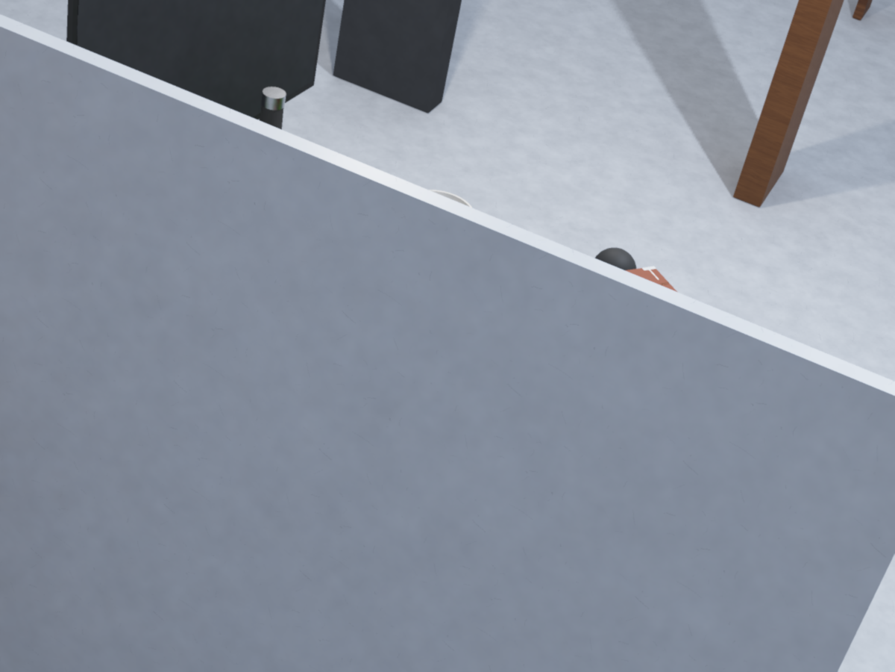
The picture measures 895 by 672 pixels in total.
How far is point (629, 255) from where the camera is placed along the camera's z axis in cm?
229.4

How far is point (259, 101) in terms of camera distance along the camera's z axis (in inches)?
91.38

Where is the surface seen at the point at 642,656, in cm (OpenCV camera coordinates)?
(19.5, 32.0, 156.7)

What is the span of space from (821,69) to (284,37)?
291.2 centimetres

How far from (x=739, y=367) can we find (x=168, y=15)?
997mm

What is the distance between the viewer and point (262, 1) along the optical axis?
2.204m

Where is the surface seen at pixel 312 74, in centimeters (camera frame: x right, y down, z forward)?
(-20.9, -40.6, 243.7)

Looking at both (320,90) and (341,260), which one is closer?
(341,260)

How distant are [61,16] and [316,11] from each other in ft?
6.900

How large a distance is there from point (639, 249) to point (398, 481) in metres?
2.313

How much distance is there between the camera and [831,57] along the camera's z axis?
16.158 ft

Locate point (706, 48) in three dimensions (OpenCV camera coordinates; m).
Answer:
(0.795, -0.879, 4.810)

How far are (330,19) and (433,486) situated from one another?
3142 millimetres

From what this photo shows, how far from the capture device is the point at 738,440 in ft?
4.557

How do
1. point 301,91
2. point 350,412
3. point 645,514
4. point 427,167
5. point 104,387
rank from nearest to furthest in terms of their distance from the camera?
point 645,514 < point 350,412 < point 104,387 < point 301,91 < point 427,167

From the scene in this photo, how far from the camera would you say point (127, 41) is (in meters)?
1.953

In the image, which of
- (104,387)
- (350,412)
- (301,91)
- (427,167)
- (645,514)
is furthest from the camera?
(427,167)

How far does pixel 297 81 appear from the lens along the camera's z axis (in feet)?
7.880

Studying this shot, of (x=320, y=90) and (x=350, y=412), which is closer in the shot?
(x=350, y=412)

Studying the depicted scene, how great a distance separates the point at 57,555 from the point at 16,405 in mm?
215

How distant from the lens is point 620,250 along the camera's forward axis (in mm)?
2294

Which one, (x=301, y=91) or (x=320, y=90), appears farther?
(x=320, y=90)

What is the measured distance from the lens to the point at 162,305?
5.315 ft
